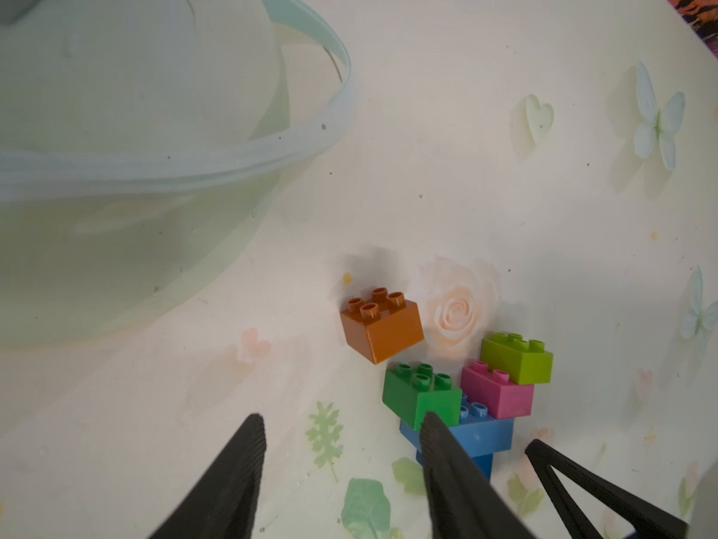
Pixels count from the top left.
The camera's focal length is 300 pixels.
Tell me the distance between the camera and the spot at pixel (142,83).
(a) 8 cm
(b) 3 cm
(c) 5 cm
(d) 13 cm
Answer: (d) 13 cm
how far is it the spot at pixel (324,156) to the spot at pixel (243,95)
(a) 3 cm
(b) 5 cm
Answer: (b) 5 cm
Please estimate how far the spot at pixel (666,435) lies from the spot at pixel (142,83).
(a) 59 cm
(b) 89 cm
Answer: (a) 59 cm
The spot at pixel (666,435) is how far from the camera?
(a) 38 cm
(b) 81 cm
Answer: (a) 38 cm
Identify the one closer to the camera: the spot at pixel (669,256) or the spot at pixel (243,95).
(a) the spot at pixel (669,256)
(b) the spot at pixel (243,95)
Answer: (b) the spot at pixel (243,95)
